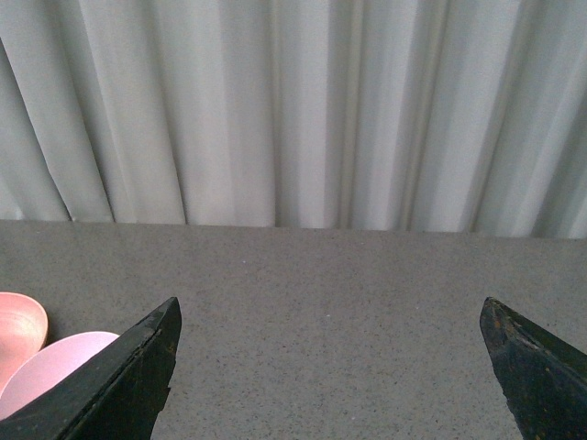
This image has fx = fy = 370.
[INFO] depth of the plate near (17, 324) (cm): 46.9
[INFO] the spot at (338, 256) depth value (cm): 61.2
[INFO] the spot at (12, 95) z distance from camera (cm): 57.3
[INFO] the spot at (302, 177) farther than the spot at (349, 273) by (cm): 8.7
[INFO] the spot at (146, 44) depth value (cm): 53.3
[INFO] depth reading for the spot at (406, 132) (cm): 61.0
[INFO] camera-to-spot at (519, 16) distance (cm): 50.6
